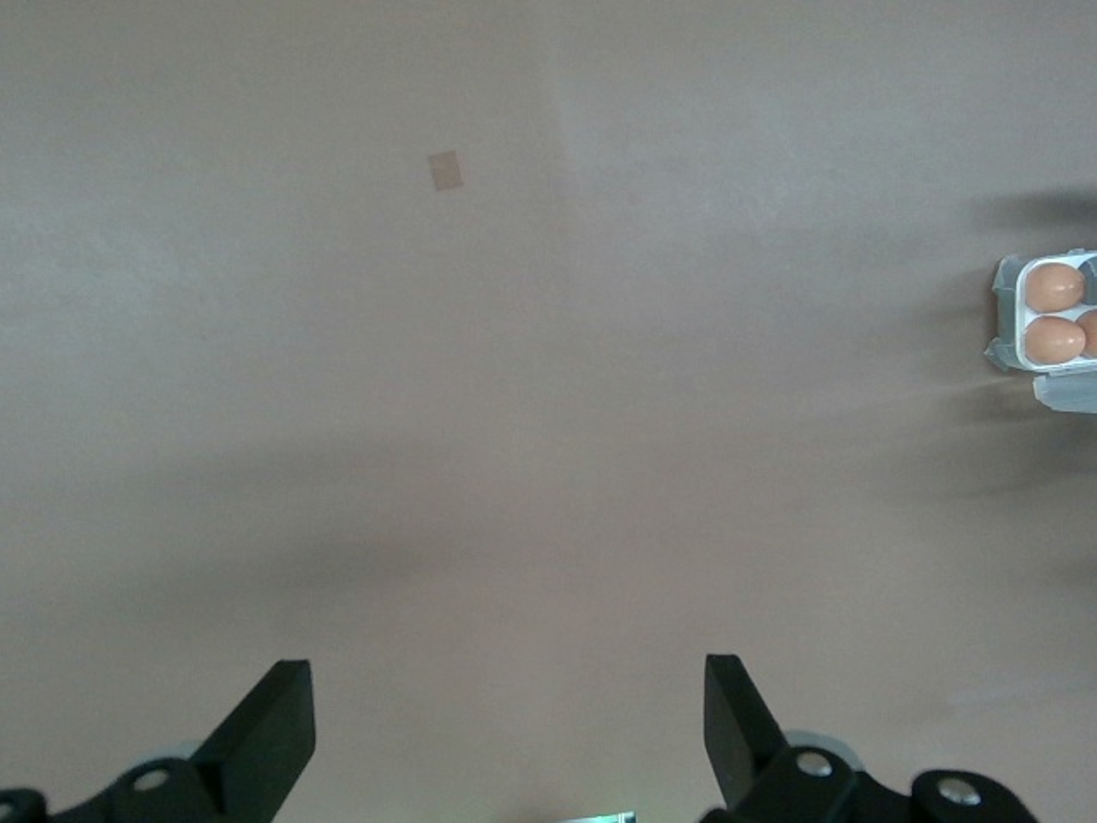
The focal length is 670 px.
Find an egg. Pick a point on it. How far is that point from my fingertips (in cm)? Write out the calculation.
Where the fingertips would meet: pixel (512, 670), depth: about 16.4 cm
Egg: pixel (1053, 283), depth: about 55.1 cm
Ahead = object depth - fingertip depth = 55.1 - 16.4 = 38.7 cm
Right of the fingertips: about 42.9 cm
Down from the fingertips: about -17.6 cm
Total distance = sqrt(ahead^2 + right^2 + down^2) = sqrt(38.7^2 + 42.9^2 + (-17.6)^2) = 60.4 cm
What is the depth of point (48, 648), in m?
0.607
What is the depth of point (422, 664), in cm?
63.0
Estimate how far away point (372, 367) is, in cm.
58.0
